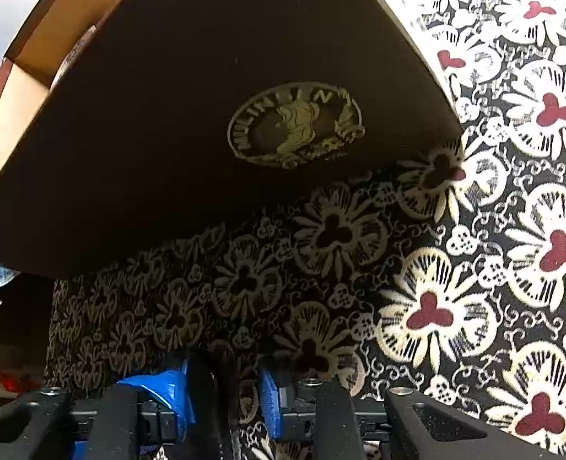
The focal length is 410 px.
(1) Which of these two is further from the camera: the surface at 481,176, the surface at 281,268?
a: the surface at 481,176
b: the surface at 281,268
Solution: b
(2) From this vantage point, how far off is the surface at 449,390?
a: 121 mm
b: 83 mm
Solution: a
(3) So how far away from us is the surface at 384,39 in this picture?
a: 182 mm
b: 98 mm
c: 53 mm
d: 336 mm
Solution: b
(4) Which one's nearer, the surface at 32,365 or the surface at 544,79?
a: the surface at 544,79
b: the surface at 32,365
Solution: a
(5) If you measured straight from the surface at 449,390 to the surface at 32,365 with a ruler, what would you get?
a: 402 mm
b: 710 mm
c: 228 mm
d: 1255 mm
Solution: d
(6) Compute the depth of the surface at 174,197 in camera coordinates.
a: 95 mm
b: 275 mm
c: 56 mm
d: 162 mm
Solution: d
